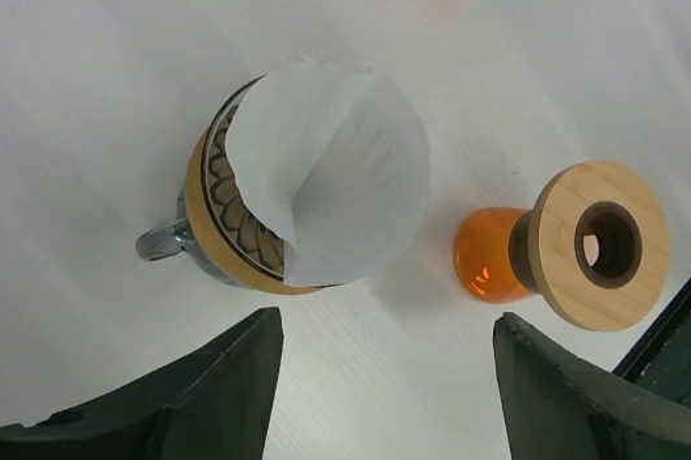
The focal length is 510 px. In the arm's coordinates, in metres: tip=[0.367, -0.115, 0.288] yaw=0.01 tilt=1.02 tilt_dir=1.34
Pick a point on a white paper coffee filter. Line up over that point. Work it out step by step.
White paper coffee filter: pixel (336, 161)
Going straight down, the gripper lands at: (265, 320)
Gap right in the image ≈ 0.022 m
Gap up in the image ≈ 0.091 m
Image right, in the arm's axes = (cos(yaw), sin(yaw)) = (cos(0.01), sin(0.01)) = (1.000, 0.010)
Image up, in the arm's axes = (-sin(yaw), cos(yaw)) = (-0.010, 1.000)
Move = gap right × image right + gap up × image up = 0.022 × (1.000, 0.010) + 0.091 × (-0.010, 1.000) = (0.021, 0.091) m
New position = tip + move = (0.367, -0.115) + (0.021, 0.091) = (0.388, -0.024) m
Distance to move = √(0.021² + 0.091²) = 0.093 m
Lined up already (within 0.02 m)? 0.093 ≥ 0.02, so no
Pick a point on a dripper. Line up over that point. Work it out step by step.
Dripper: pixel (224, 240)
Going straight down, the gripper lands at: (265, 320)
Gap right in the image ≈ -0.040 m
Gap up in the image ≈ 0.038 m
Image right, in the arm's axes = (cos(yaw), sin(yaw)) = (cos(0.01), sin(0.01)) = (1.000, 0.010)
Image up, in the arm's axes = (-sin(yaw), cos(yaw)) = (-0.010, 1.000)
Move = gap right × image right + gap up × image up = -0.040 × (1.000, 0.010) + 0.038 × (-0.010, 1.000) = (-0.040, 0.038) m
New position = tip + move = (0.367, -0.115) + (-0.040, 0.038) = (0.327, -0.077) m
Distance to move = √((-0.040)² + 0.038²) = 0.055 m
Lined up already (within 0.02 m)? 0.055 ≥ 0.02, so no
